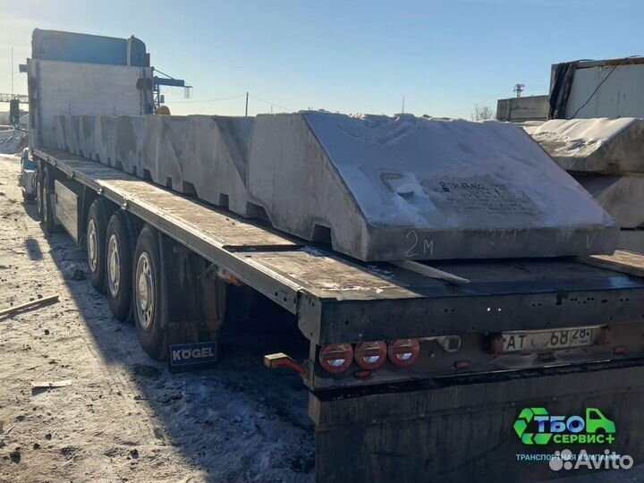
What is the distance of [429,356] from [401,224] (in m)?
0.67

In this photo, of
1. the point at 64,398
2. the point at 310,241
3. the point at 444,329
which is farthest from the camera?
the point at 64,398

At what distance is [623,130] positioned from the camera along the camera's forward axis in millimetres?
5004

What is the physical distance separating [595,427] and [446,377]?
0.91m

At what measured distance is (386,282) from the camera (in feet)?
9.59

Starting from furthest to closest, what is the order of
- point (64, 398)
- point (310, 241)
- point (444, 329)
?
point (64, 398) > point (310, 241) > point (444, 329)

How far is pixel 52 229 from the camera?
11.5m

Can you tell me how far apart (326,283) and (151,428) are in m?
2.14

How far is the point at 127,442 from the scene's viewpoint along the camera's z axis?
4.08m

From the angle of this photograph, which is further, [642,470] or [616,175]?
[616,175]

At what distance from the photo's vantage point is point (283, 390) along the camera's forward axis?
16.3ft

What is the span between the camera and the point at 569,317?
115 inches

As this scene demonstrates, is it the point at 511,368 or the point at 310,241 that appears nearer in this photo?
the point at 511,368

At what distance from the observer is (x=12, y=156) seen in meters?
41.9

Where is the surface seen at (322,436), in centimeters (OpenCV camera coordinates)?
(0, 81, 272)

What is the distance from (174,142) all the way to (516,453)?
4.24 metres

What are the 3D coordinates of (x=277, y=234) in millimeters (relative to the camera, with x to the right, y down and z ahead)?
(-273, -41, 4020)

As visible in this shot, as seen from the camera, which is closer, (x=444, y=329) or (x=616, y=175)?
(x=444, y=329)

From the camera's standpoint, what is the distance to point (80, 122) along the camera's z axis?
416 inches

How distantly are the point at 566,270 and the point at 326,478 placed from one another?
165cm

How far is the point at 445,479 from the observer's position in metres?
3.00

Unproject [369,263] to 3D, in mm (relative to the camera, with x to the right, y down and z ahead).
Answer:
(239, 110, 3256)

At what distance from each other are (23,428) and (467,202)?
3148 millimetres
